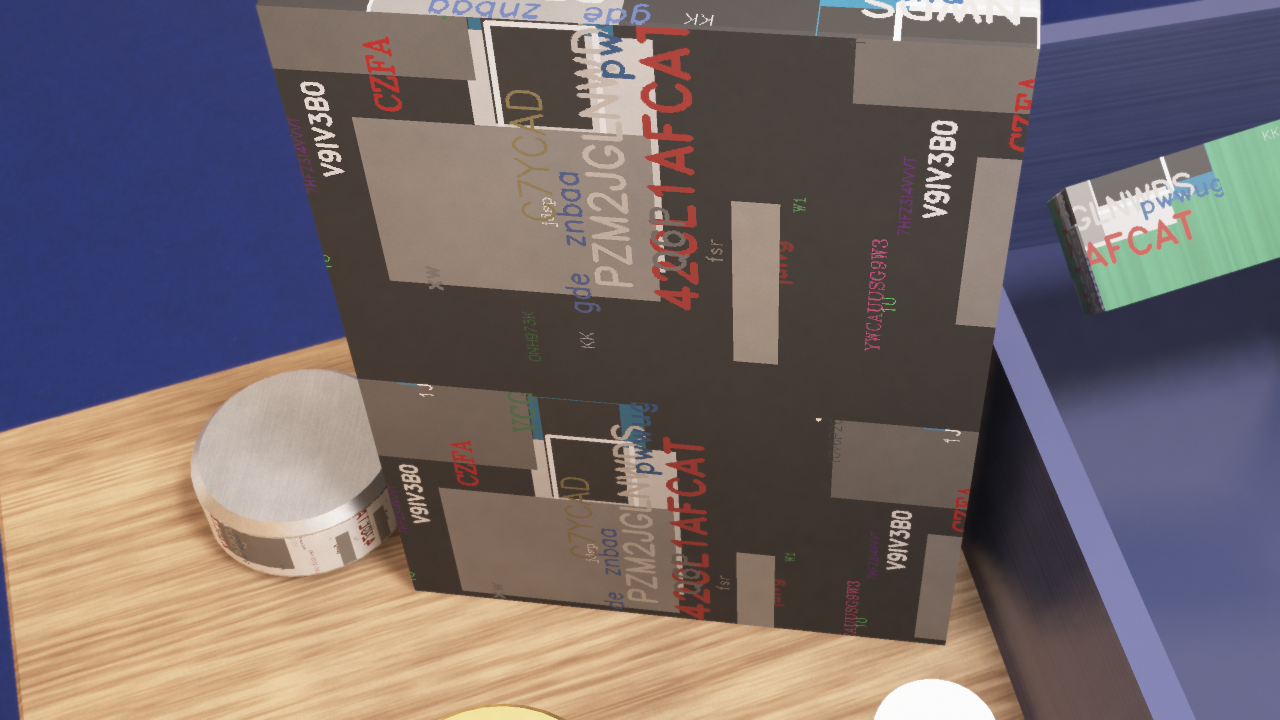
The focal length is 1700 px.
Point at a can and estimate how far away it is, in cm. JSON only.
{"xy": [293, 475], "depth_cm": 66.3}
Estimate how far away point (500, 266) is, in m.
0.516
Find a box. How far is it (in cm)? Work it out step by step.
Pixel: (670, 288)
Opposite edges: (342, 323), (996, 323)
Size in pixels = 996 - 342 = 654 px
Physical size: about 20.6 cm
Depth = focal length * physical size / size in pixels = 1700 * 20.6 / 654 = 53.5 cm
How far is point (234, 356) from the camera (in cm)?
202.8
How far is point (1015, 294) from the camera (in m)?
0.749
